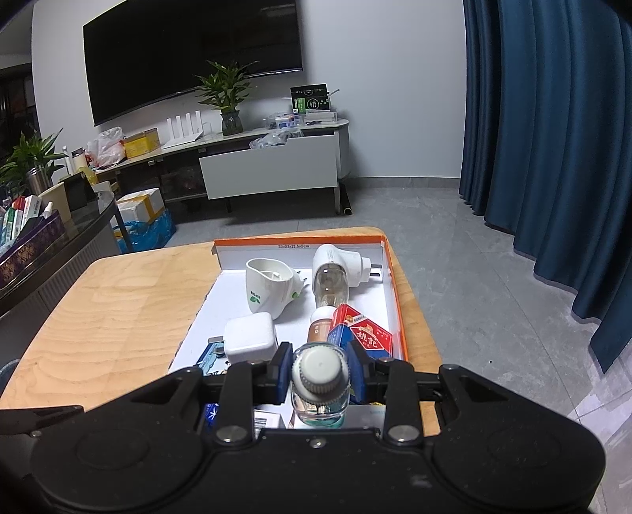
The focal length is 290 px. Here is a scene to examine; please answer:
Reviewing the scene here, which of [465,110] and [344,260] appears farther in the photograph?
[465,110]

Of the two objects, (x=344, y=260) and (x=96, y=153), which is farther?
(x=96, y=153)

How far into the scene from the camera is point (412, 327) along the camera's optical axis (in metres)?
0.29

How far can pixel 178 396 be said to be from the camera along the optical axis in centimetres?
7.1

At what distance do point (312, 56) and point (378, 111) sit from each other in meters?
0.47

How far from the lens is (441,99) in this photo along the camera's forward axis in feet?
4.29

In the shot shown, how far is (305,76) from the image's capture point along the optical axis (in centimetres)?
130.0

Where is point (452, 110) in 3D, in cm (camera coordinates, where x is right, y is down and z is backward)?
(75.1, -94.4, -133.6)

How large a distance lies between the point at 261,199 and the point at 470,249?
3.727 ft

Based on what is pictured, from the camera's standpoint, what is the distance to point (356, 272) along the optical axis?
0.32m

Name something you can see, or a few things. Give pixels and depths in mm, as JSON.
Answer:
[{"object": "ribbed white cap", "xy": [320, 386], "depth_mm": 111}]

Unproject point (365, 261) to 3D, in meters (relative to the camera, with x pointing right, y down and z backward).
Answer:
(0.054, -0.018, -0.331)

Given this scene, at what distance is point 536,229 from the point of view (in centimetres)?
94.1

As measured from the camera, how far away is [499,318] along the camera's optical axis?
30.79 inches

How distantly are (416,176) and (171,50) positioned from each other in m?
1.63

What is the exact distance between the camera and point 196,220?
4.949 ft

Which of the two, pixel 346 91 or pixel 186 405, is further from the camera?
pixel 346 91

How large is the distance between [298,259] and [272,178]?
938 mm
